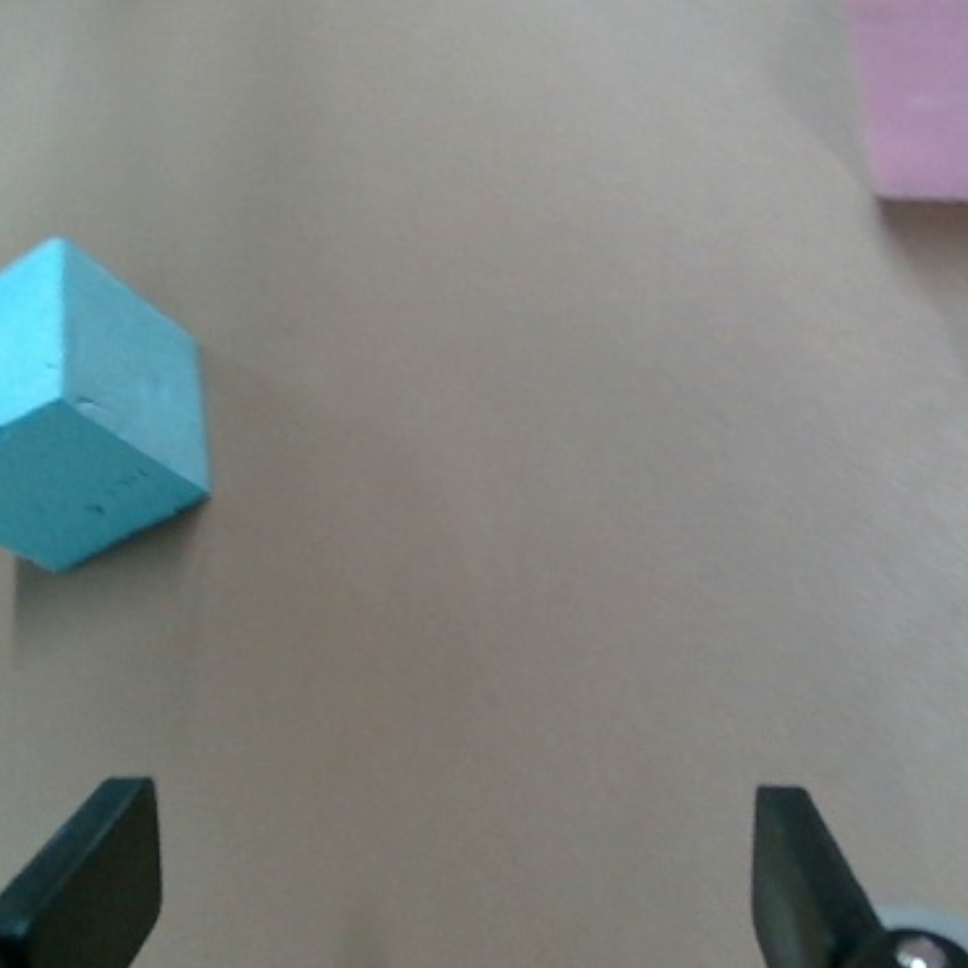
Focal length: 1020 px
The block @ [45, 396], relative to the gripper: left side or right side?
Left.

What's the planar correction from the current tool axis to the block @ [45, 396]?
11.0cm to the left, 6.0cm up.

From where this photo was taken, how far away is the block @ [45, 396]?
Around 25.1cm.

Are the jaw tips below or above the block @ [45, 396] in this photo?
Below.

